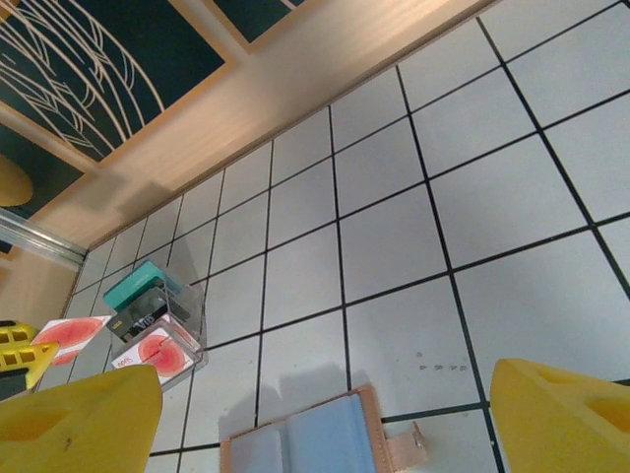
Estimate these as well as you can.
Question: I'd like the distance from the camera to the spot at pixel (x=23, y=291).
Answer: 0.760 meters

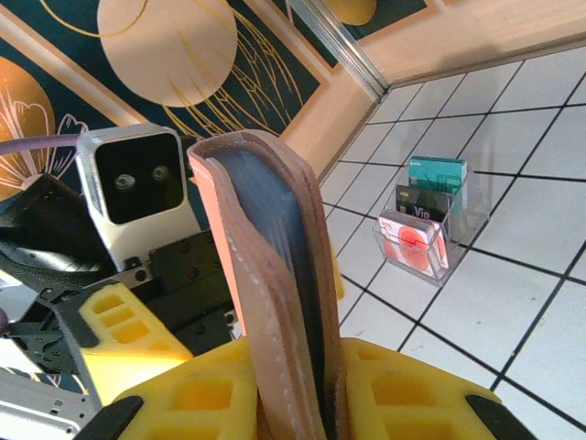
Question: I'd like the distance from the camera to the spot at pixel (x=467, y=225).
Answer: 0.389 meters

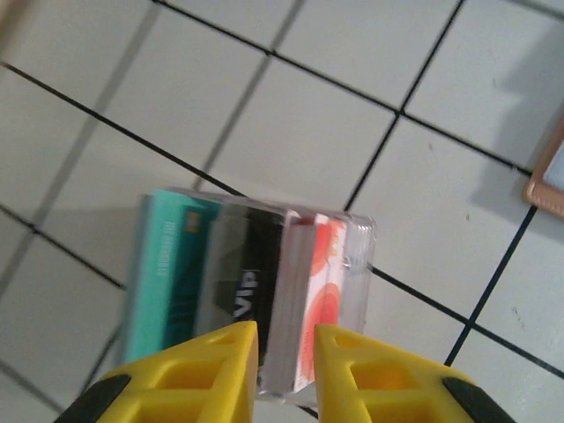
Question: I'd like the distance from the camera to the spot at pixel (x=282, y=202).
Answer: 0.237 meters

